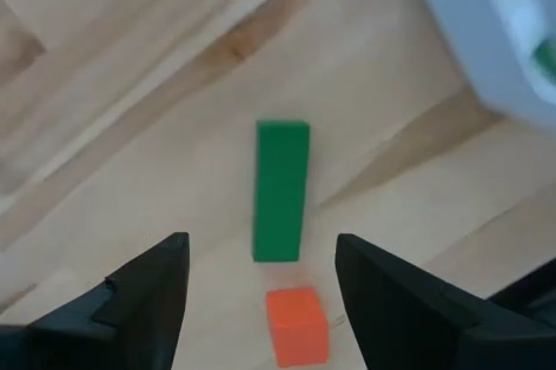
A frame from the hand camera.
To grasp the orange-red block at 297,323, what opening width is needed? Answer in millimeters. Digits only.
32

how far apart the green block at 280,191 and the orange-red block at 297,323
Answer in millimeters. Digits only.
73

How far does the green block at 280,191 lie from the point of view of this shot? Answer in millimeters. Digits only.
199

